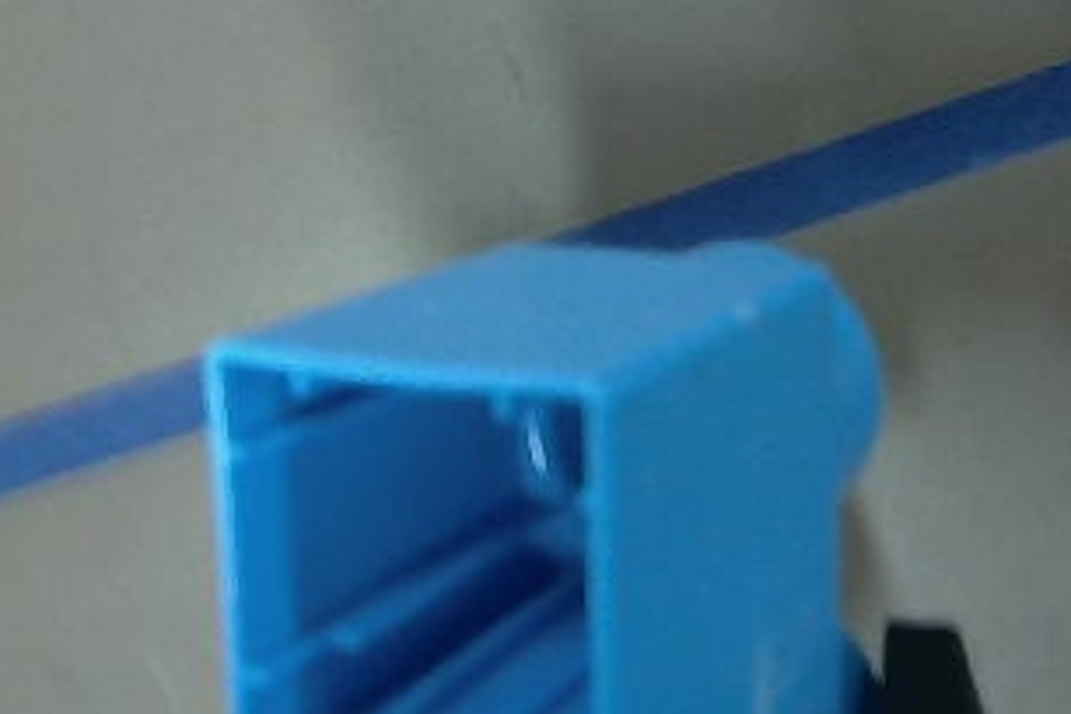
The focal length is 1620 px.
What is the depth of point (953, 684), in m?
0.141
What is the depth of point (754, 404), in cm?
13.5
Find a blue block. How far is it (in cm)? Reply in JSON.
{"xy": [530, 481], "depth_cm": 16.1}
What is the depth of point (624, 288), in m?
0.149
